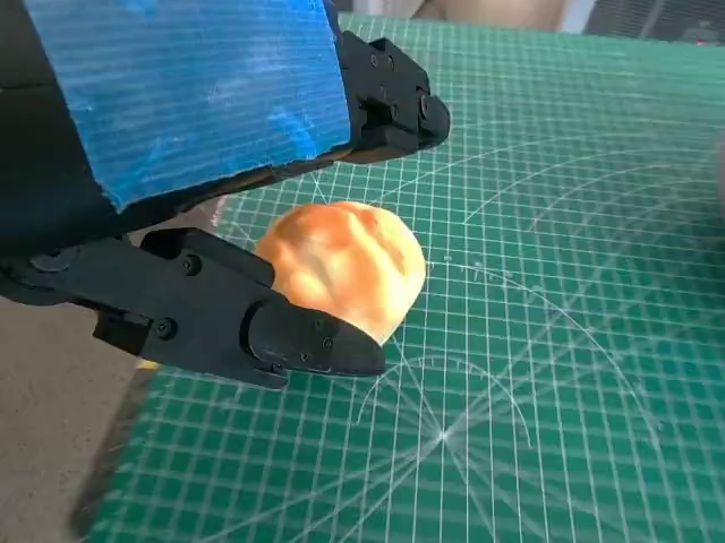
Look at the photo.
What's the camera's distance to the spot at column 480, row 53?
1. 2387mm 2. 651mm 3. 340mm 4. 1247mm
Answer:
3
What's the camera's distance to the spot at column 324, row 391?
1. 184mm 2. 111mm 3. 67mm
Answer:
1
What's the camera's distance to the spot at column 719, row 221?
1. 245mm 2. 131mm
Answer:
1
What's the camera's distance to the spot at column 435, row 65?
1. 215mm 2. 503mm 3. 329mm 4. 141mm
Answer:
3
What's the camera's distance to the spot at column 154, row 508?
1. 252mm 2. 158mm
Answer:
2
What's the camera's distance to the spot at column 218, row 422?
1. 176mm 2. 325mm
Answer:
1
